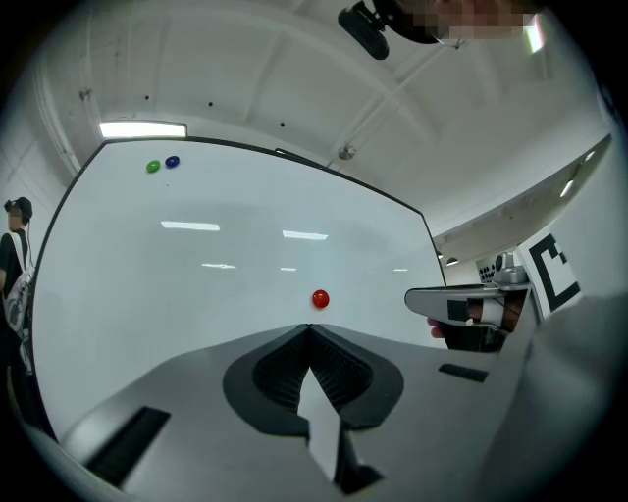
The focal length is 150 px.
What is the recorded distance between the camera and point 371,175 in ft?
8.434

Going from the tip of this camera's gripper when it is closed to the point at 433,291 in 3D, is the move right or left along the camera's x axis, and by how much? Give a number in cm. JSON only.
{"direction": "right", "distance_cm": 11.7}

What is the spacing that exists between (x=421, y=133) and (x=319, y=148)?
1745mm

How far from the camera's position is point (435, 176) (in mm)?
2020

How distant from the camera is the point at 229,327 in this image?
162 mm

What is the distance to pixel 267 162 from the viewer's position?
29.3cm

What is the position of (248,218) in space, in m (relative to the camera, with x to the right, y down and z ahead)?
(-0.107, -0.055, 0.230)

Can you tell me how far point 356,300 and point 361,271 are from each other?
6.3cm

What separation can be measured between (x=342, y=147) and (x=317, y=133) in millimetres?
845

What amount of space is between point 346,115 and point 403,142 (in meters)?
1.075

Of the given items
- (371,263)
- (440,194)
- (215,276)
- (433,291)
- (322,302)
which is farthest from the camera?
(440,194)

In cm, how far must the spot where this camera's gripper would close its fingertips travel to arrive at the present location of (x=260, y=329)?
11.7

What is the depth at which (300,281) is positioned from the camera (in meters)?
0.230

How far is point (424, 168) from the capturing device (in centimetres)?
210.6

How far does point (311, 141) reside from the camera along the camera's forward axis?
6.621 ft

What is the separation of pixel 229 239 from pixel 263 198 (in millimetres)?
101

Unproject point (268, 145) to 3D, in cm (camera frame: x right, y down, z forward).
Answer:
(-63.2, -149.1, 177.4)

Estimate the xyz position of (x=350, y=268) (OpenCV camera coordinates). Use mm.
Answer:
(74, 33, 286)

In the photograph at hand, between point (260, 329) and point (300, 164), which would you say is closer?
point (260, 329)

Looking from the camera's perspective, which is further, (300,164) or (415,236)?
(415,236)

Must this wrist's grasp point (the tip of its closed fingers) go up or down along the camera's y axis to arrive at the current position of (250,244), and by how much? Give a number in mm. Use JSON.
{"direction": "up", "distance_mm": 64}

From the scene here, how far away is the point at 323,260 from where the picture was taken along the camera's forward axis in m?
0.264

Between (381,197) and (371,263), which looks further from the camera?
(381,197)

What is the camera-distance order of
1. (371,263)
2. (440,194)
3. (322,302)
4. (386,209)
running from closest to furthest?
(322,302), (371,263), (386,209), (440,194)

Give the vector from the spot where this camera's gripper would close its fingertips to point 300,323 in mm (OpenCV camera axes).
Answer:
(-27, 52, 95)

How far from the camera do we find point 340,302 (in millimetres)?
247

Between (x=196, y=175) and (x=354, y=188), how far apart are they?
1.265 feet
